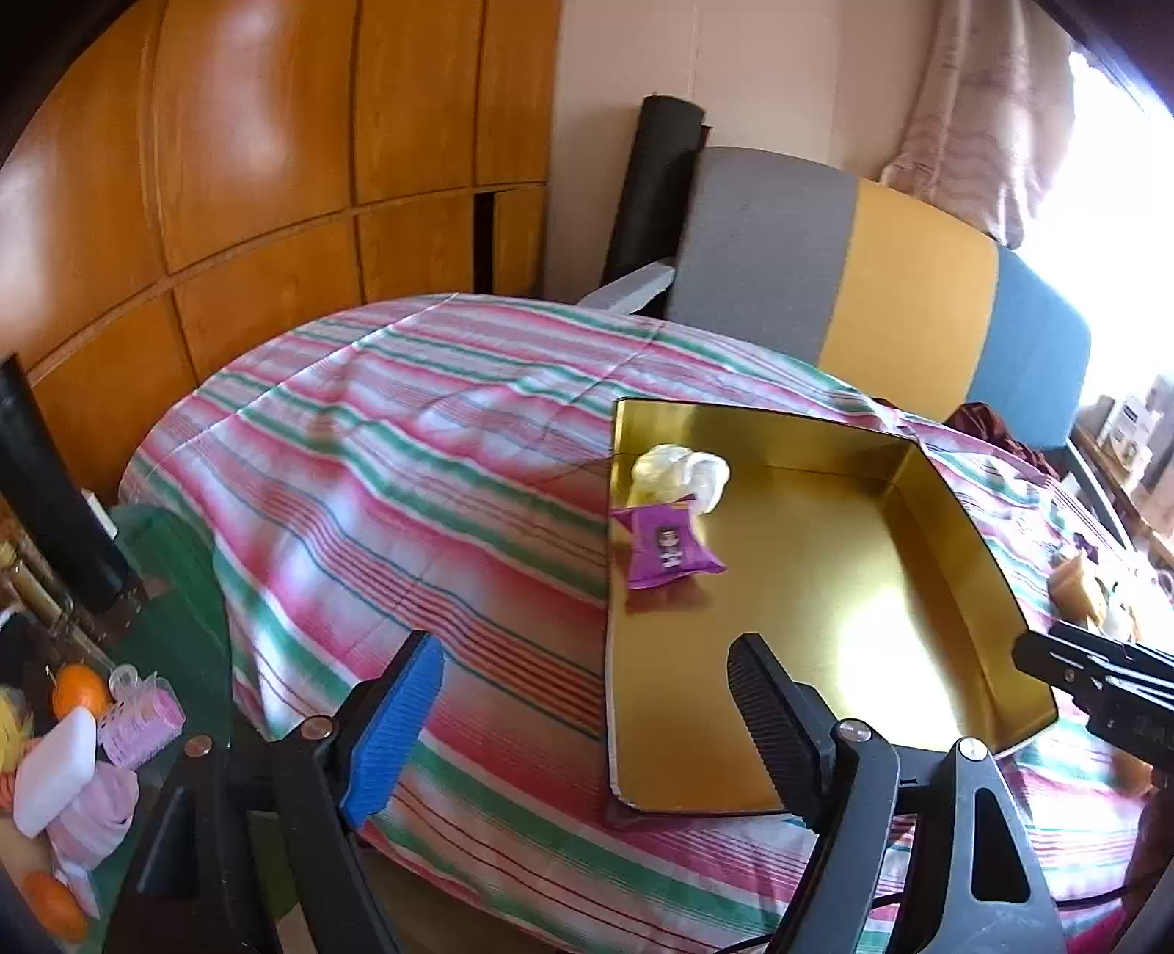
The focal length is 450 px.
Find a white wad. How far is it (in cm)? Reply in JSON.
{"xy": [682, 470], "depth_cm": 29.3}
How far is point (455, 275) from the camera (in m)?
0.976
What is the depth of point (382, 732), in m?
0.076
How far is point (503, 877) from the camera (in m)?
0.145
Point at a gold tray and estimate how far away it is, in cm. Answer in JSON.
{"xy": [952, 513], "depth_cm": 26.6}
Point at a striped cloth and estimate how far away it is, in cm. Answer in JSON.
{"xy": [410, 470], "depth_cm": 33.0}
